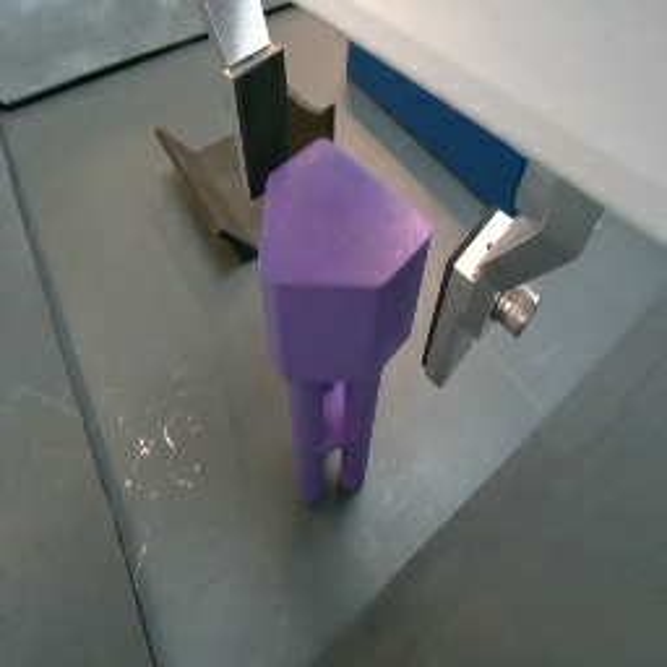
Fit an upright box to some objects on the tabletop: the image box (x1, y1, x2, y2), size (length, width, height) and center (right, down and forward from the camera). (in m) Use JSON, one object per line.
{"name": "purple plastic object", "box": [258, 141, 430, 503], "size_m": [0.051, 0.050, 0.151], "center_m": [0.002, 0.015, 0.192]}

